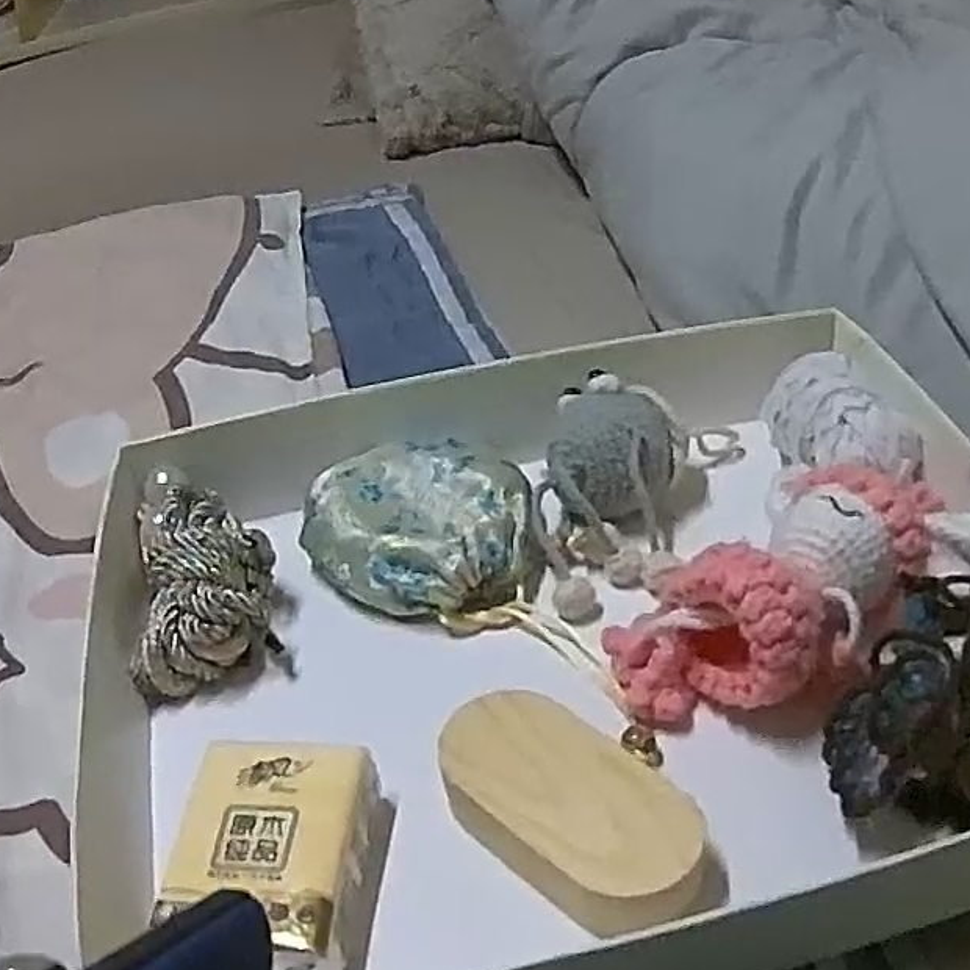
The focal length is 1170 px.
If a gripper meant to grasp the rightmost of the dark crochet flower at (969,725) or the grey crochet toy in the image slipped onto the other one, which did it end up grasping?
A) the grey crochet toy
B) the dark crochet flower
A)
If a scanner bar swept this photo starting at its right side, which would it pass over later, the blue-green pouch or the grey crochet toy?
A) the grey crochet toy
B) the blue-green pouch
B)
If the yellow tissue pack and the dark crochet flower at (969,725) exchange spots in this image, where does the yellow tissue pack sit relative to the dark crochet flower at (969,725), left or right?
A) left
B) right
B)
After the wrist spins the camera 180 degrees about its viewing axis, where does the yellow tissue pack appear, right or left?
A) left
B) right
B)
